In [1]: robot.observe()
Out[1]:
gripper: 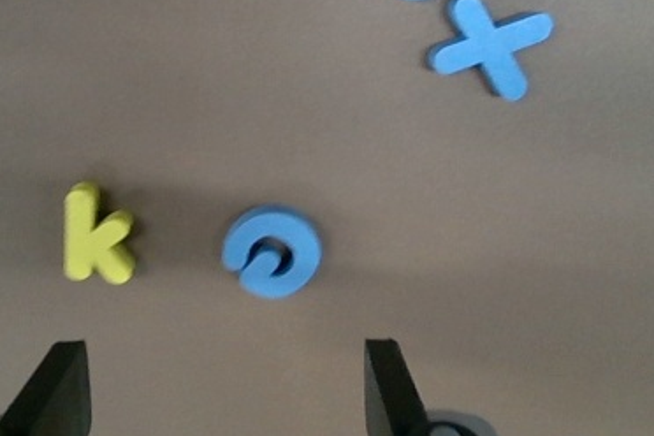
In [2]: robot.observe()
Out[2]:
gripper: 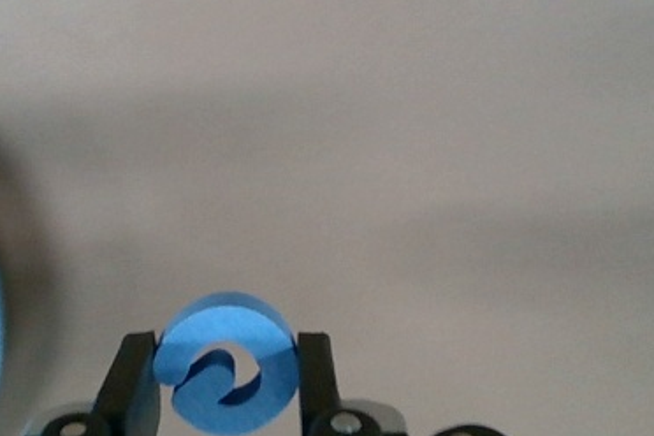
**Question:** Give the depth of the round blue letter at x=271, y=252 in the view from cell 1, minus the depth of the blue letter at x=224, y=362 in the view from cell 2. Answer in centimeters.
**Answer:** 8.2 cm

